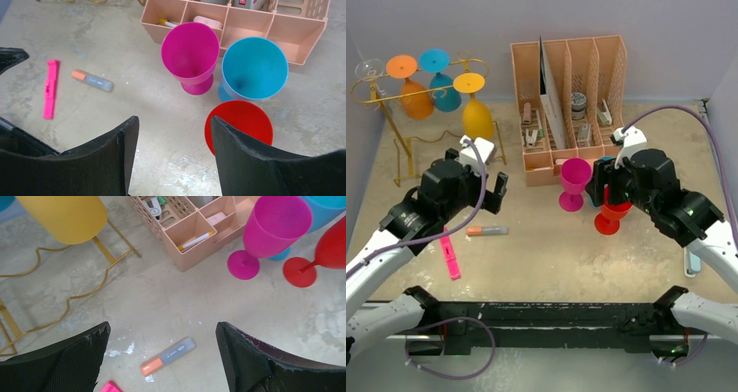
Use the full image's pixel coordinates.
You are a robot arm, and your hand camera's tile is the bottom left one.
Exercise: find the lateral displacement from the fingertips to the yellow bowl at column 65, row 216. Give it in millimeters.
118mm left.
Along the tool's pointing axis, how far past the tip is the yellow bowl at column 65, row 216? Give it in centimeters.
11.8cm.
